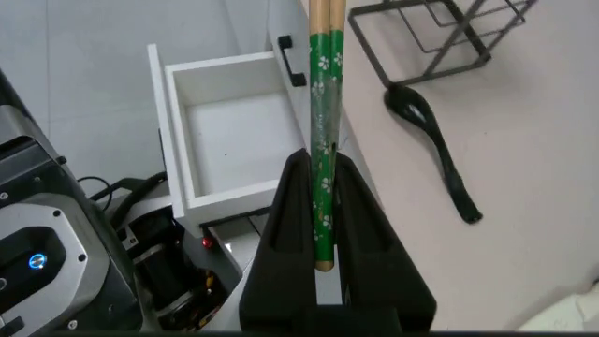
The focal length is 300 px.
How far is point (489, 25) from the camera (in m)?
0.42
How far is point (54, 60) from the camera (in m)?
1.20
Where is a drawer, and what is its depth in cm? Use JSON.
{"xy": [229, 130], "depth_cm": 76.5}
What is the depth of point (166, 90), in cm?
61.4
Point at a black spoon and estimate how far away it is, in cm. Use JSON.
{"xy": [406, 103], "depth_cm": 32.7}
